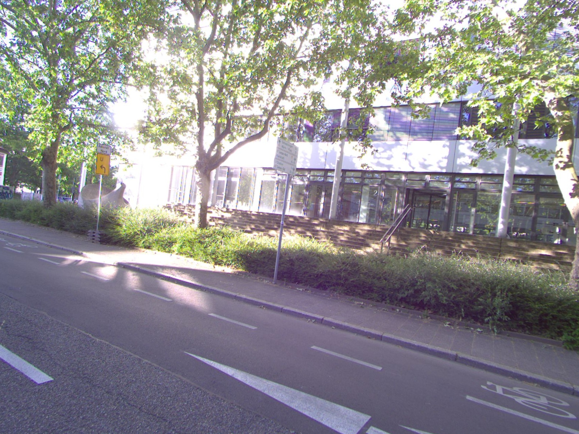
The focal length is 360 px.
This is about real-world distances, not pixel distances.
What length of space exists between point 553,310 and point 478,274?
135 cm

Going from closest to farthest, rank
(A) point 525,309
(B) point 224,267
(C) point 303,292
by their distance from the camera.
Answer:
(A) point 525,309, (C) point 303,292, (B) point 224,267

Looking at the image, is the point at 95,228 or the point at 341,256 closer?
the point at 341,256

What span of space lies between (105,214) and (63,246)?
255 cm

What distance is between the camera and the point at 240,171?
3282cm

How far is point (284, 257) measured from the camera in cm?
977

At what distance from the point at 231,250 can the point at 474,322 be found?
6.33 meters

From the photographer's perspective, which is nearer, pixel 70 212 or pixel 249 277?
pixel 249 277

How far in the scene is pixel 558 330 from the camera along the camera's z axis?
258 inches

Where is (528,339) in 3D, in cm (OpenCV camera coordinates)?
(436, 215, 663)

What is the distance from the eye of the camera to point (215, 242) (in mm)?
11294

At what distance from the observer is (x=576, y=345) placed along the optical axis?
6.32 metres

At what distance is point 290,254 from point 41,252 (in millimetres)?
7169

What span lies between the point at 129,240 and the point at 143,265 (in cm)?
331

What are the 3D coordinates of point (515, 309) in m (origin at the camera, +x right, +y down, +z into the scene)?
(4.33, 1.71, 6.98)

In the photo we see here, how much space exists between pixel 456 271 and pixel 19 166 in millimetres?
52043

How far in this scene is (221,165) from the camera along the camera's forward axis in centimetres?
1197

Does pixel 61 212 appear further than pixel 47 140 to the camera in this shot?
No

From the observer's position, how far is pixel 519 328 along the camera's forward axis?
688 cm

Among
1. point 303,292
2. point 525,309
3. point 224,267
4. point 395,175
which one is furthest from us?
point 395,175

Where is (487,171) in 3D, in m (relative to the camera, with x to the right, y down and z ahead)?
(10.11, -2.21, 18.73)

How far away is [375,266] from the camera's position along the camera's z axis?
9.23 metres

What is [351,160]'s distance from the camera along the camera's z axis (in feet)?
73.4
